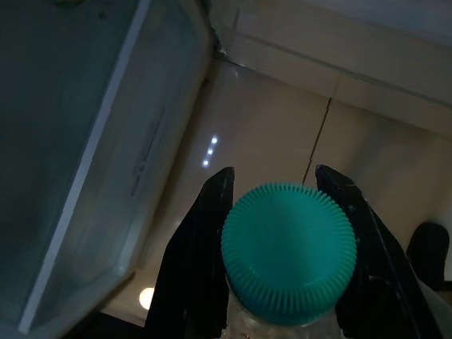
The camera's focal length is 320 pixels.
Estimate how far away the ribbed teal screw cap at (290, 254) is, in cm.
6.7
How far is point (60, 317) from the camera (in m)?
0.35
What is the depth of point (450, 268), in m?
0.61
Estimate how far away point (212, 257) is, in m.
0.07
